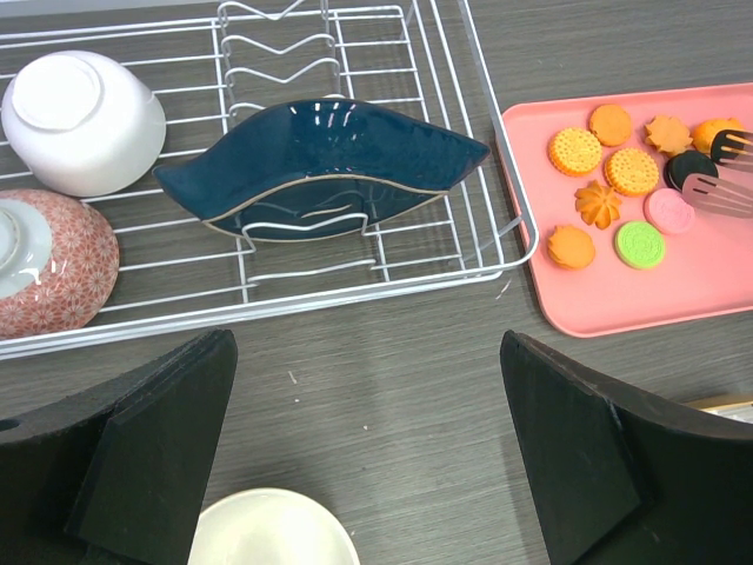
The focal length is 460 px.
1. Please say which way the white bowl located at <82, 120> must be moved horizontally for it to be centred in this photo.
Right
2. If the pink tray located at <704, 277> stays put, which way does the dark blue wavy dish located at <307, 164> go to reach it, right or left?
Right
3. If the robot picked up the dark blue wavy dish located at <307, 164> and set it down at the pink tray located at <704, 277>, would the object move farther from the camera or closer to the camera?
Farther
